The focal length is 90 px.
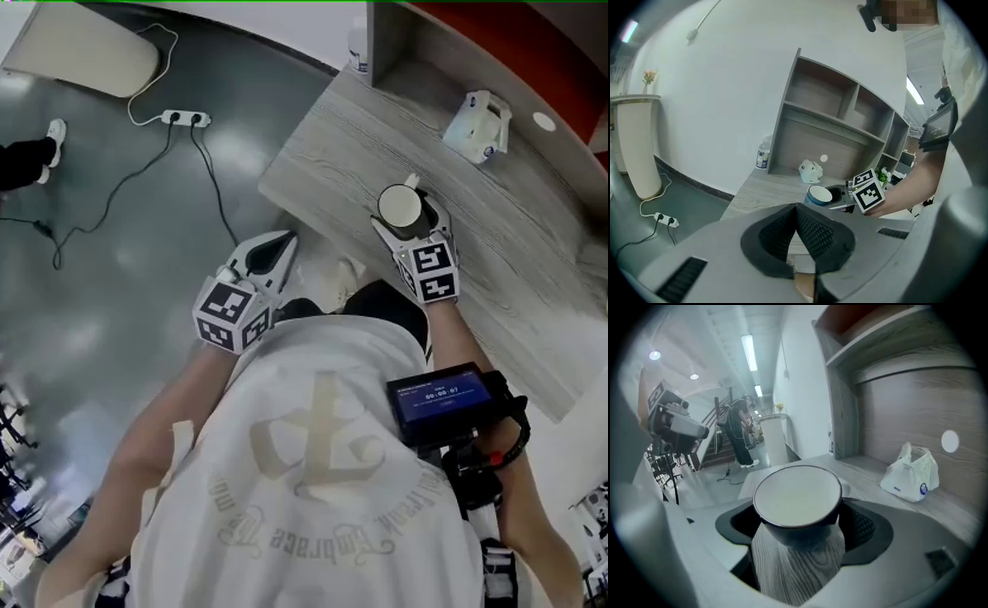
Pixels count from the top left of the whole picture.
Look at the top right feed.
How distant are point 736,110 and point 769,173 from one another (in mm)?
421

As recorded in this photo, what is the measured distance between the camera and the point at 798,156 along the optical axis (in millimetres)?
581

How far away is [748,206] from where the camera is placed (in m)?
0.245

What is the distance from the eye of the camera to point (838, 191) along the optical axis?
27.9cm

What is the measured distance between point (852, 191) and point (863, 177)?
5.4 cm

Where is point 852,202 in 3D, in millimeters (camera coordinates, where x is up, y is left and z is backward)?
(-122, -131, -192)

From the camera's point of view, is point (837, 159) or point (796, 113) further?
point (837, 159)

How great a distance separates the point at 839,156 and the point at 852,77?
0.543 m

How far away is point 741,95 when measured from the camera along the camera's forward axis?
0.460m

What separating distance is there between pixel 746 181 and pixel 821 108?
53.5cm

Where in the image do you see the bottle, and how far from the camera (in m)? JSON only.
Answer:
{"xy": [763, 155], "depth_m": 0.433}

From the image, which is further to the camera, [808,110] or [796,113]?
[796,113]

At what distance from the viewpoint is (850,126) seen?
0.426 m

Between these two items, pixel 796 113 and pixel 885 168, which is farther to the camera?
pixel 885 168

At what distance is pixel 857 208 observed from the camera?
185mm

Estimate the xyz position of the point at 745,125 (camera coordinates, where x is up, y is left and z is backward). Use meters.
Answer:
(0.158, 0.322, -0.508)

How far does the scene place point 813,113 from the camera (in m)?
0.417

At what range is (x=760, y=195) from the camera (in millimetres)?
306
